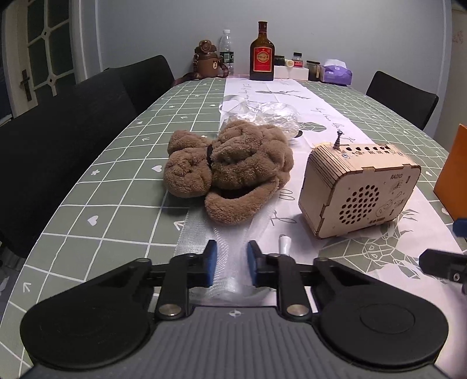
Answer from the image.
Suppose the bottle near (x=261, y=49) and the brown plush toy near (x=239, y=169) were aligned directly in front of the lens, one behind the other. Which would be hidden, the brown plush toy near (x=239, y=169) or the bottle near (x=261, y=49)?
the bottle
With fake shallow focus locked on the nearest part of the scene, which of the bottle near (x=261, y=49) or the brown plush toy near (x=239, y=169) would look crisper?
the brown plush toy
